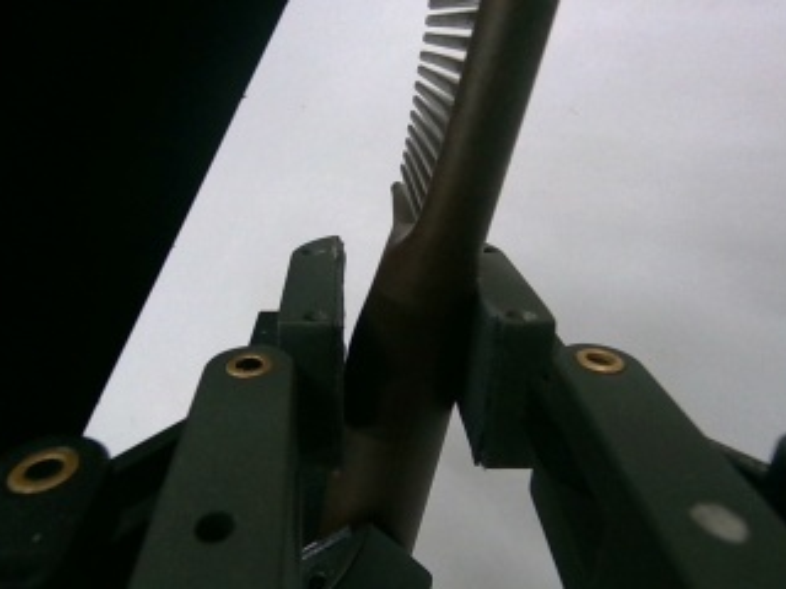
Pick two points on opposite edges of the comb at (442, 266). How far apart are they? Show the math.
Actual span ≈ 1.6 cm
Endpoints: (383, 252), (476, 275)
Span in pixels = √((476 - 383)² + (275 - 252)²) = 96 px
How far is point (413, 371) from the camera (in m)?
0.09
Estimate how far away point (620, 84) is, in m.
0.21
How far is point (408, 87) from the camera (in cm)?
29.1
